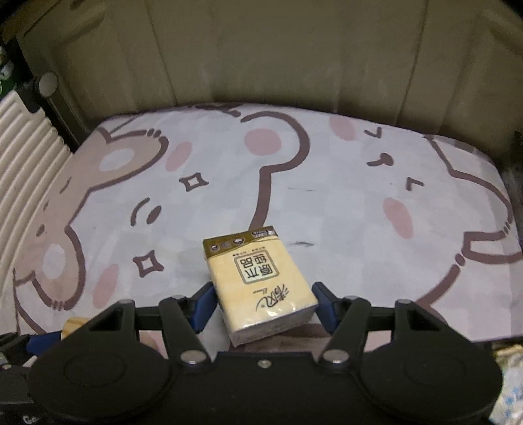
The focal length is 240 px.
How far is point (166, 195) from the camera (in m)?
0.253
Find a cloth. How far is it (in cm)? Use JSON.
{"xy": [343, 203], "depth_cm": 23.1}
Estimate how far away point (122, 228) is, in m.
0.236
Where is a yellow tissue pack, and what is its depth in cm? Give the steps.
Position in the image: (261, 284)
Edge pixels: (217, 294), (297, 268)
Size in pixels = √((297 - 217)² + (294 - 268)²) = 84 px
True size ≈ 4.7 cm
Depth = focal length · true size / size in pixels = 240 · 4.7 / 84 = 13.4 cm
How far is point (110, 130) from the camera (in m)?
0.346
